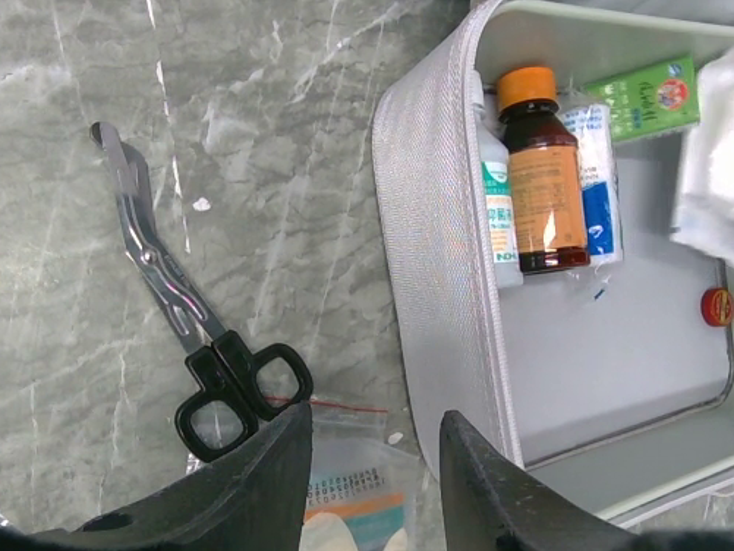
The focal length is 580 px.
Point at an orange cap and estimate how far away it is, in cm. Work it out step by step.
Position in the image: (525, 84)
Opposite edges: (497, 92), (555, 80)
Apparent size = √((555 − 497)² + (92 − 80)²) = 59 px
Actual size ≈ 2.9 cm
Distance = focal length × actual size ÷ apparent size = 580 × 2.9 ÷ 59 = 28.5 cm
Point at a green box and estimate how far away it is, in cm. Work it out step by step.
Position in the image: (652, 100)
Opposite edges: (637, 71), (656, 134)
Apparent size = √((656 − 637)² + (134 − 71)²) = 66 px
Actual size ≈ 3.5 cm
Distance = focal length × actual size ÷ apparent size = 580 × 3.5 ÷ 66 = 30.8 cm
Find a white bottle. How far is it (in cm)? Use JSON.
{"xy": [492, 151], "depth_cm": 25.3}
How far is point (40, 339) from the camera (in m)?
0.223
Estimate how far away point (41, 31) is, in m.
0.221
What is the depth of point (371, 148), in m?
0.283
